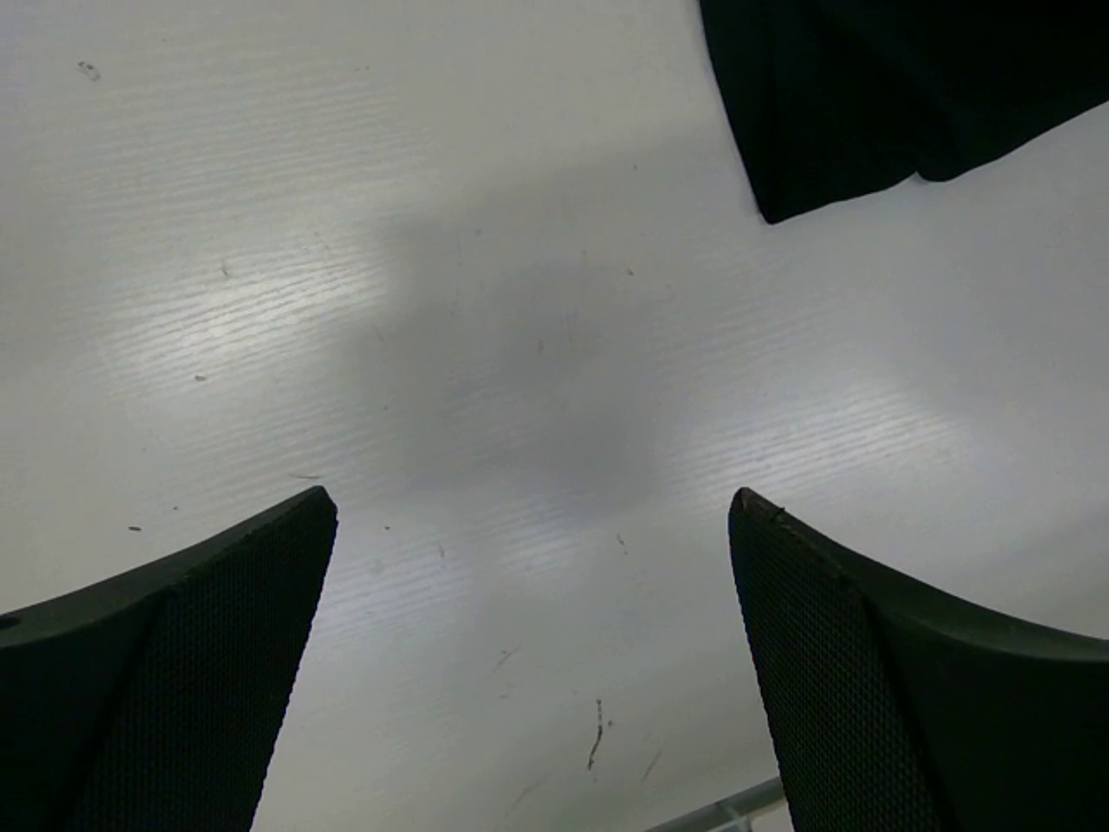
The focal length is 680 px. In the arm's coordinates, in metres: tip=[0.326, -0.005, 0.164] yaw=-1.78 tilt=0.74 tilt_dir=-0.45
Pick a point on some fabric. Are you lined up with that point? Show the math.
Fabric: pixel (853, 96)
Spot straight below the gripper: (470, 402)
Offset right in the image ≈ 0.168 m
Offset up in the image ≈ 0.133 m
Image right, in the arm's axes = (cos(yaw), sin(yaw)) = (cos(-1.78), sin(-1.78)) = (-0.208, -0.978)
Image up, in the arm's axes = (-sin(yaw), cos(yaw)) = (0.978, -0.208)
Move = offset right · image right + offset up · image up = 0.168 · (-0.208, -0.978) + 0.133 · (0.978, -0.208) = (0.095, -0.192) m
New position = tip + move = (0.326, -0.005) + (0.095, -0.192) = (0.421, -0.197) m
Length of the move = √(0.095² + (-0.192)²) = 0.214 m
Lined up (within 0.02 m)? 0.214 ≥ 0.02, so no
